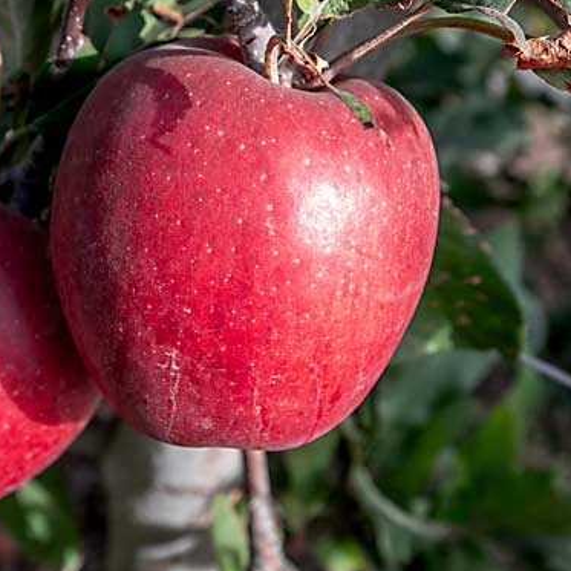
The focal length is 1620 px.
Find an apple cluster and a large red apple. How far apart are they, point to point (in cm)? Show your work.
Apple cluster: pixel (115, 297), depth ≈ 30.9 cm
Large red apple: pixel (238, 247), depth ≈ 30.1 cm
Gap in the image plane ≈ 2.5 cm
Depth gap = 30.9 - 30.1 = 0.8 cm
Distance = √(gap in the image plane² + depth gap²) = √(2.5² + 0.8²) = 2.6 cm
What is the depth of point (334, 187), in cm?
29.9
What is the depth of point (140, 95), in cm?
30.9
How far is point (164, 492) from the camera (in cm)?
48.5
